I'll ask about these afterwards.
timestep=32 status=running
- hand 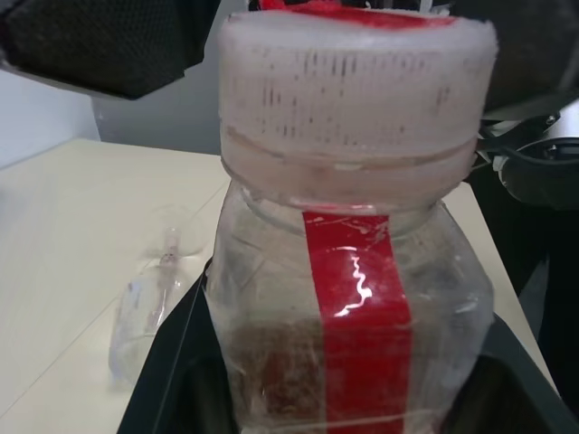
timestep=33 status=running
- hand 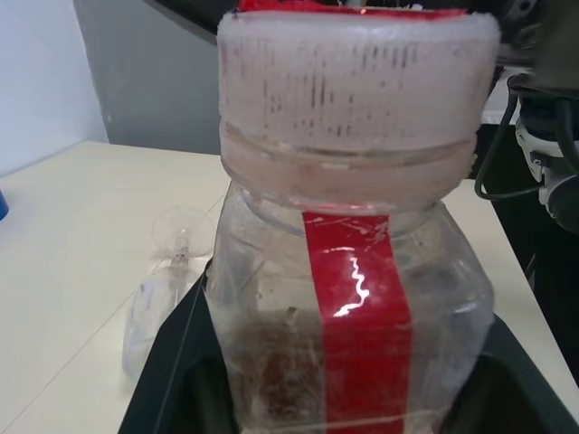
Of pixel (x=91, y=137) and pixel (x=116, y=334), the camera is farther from pixel (x=91, y=137).
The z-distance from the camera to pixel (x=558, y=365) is 11.5 inches.
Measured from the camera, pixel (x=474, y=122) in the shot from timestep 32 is 2.7 inches away.
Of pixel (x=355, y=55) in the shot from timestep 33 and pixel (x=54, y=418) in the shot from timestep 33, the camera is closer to pixel (x=355, y=55) in the shot from timestep 33.
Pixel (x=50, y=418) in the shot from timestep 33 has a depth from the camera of 9.9 inches.
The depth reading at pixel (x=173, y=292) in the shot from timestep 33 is 12.3 inches.
